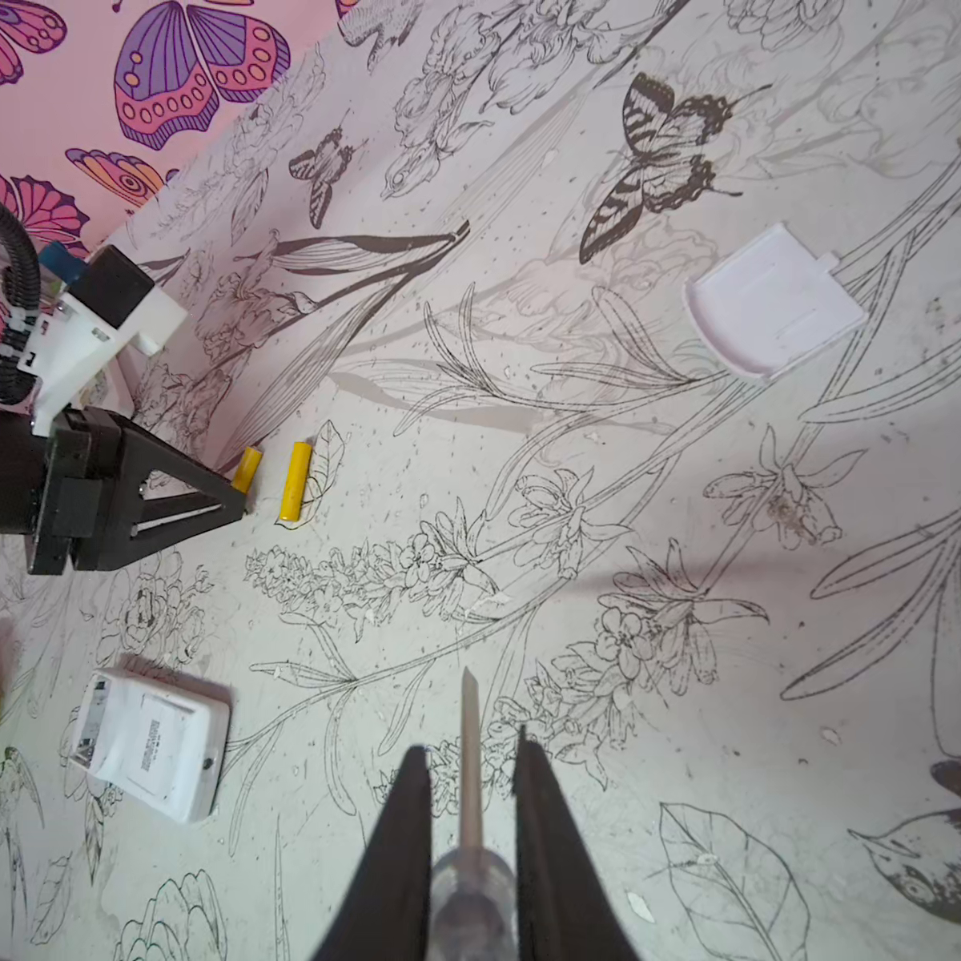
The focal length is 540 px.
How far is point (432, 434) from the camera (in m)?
0.27
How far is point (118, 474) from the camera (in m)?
0.27
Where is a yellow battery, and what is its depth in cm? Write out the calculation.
Position in the image: (300, 448)
Endpoints: (288, 522), (304, 443)
Apparent size = √((304 − 288)² + (522 − 443)²) = 81 px
True size ≈ 4.4 cm
Distance from the camera = focal length × true size / apparent size = 540 × 4.4 / 81 = 29.3 cm
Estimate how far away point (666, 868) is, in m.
0.17
